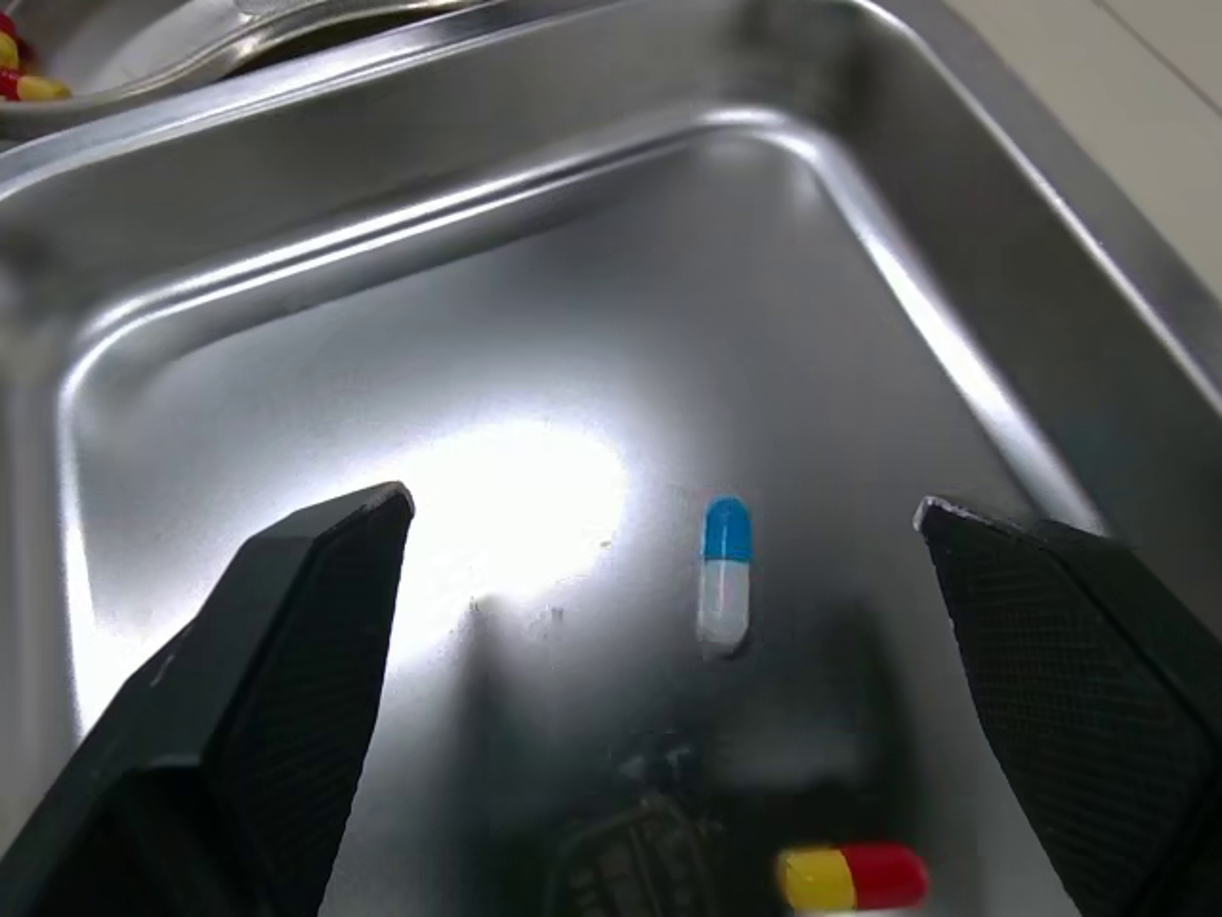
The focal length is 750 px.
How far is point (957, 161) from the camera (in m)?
0.137
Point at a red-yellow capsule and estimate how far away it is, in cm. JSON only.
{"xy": [852, 875], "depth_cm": 9.9}
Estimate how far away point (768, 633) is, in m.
0.122
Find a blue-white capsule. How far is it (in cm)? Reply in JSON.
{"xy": [724, 572], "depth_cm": 11.9}
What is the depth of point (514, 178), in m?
0.159
